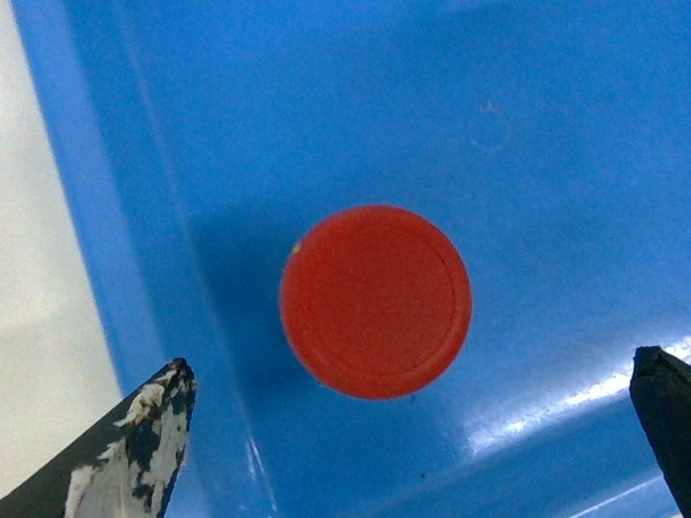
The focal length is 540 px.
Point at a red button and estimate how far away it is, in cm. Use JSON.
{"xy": [374, 301], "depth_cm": 10.6}
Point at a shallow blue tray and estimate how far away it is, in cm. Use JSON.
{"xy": [599, 163], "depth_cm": 20.1}
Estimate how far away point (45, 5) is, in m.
0.153
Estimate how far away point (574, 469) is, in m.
0.169
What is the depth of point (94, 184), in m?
0.147
